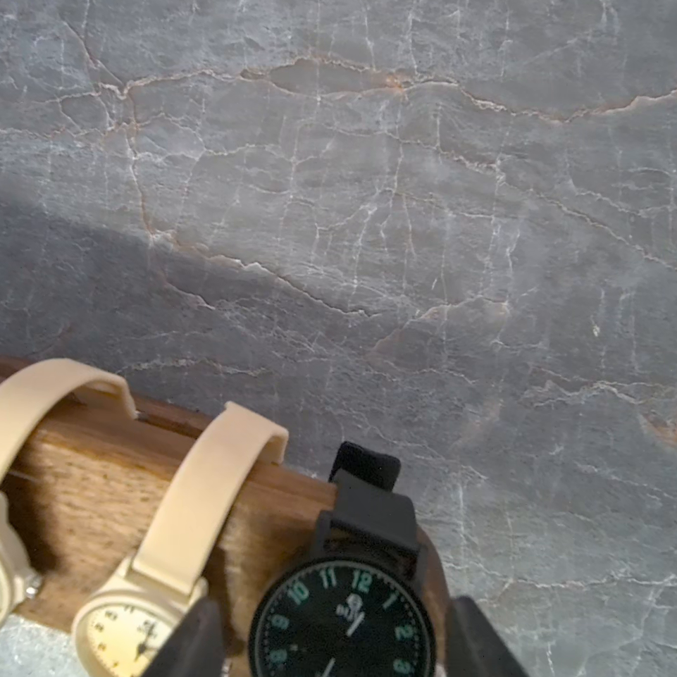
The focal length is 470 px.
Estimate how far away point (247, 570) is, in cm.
10.4
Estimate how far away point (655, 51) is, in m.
0.211
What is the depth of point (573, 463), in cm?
19.2
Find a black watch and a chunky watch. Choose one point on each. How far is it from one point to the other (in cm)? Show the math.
Black watch: at (342, 627), depth ≈ 8.8 cm
Chunky watch: at (130, 615), depth ≈ 10.0 cm
Difference across the image ≈ 4.5 cm
Depth difference = 10.0 - 8.8 = 1.2 cm
Straight-line distance = sqrt(difference across the image^2 + depth difference^2) = sqrt(4.5^2 + 1.2^2) = 4.7 cm
